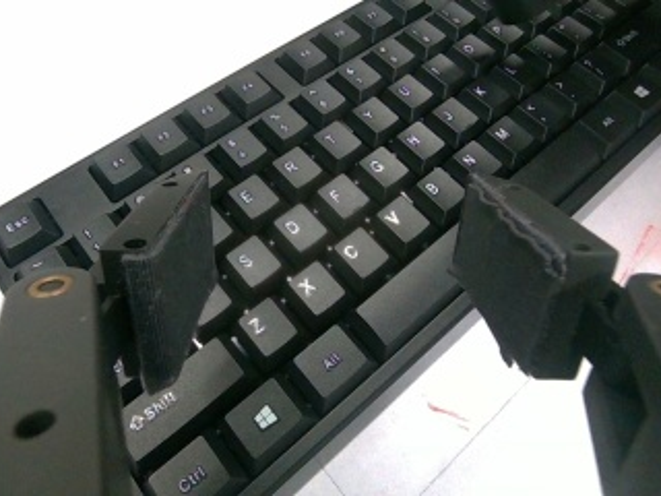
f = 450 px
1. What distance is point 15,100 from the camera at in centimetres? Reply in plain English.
In this image, the depth of point 15,100 is roughly 19.0 centimeters.
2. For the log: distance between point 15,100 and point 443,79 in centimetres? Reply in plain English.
Point 15,100 and point 443,79 sit about 18.4 centimeters from each other.
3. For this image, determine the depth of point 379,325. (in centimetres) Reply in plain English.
The depth at point 379,325 is 13.4 centimeters.
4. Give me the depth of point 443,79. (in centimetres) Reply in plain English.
Point 443,79 appears at a camera distance of 17.8 centimeters.
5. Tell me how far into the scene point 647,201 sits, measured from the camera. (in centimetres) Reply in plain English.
From where the picture was taken, point 647,201 is about 18.3 centimeters away.
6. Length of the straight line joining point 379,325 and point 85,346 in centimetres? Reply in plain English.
As the crow flies, point 379,325 to point 85,346 is 8.9 centimeters.
